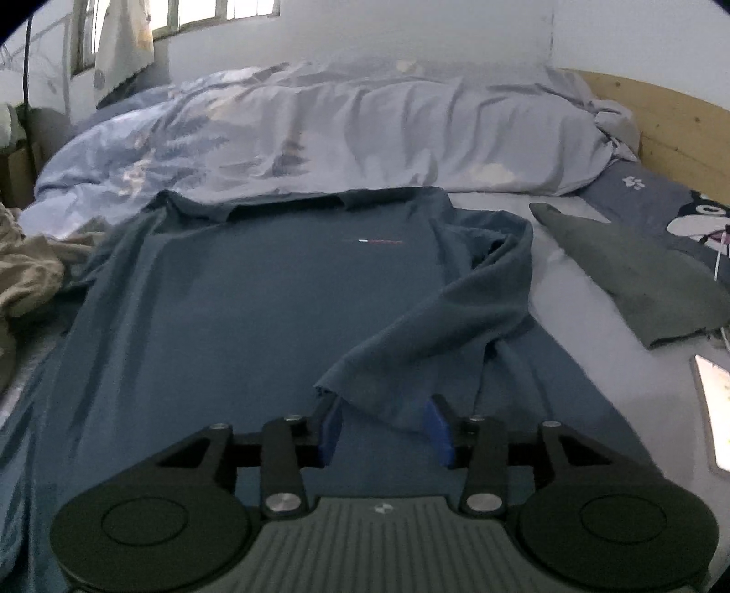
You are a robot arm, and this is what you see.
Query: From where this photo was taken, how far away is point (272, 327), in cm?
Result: 28.2
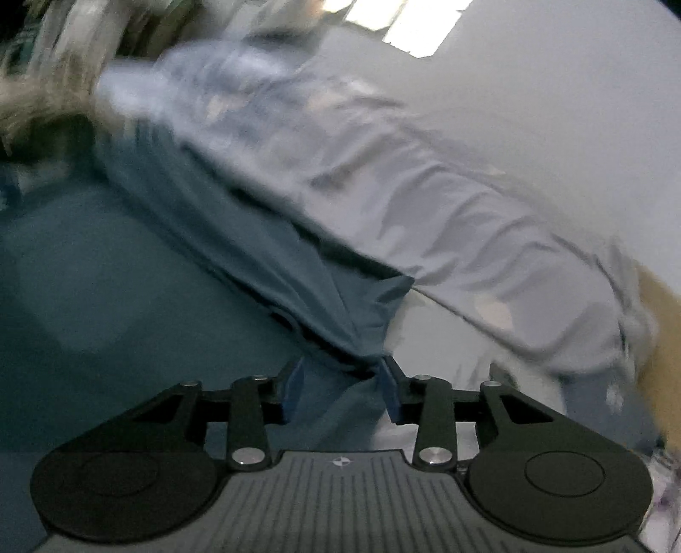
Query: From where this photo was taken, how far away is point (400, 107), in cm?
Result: 97.2
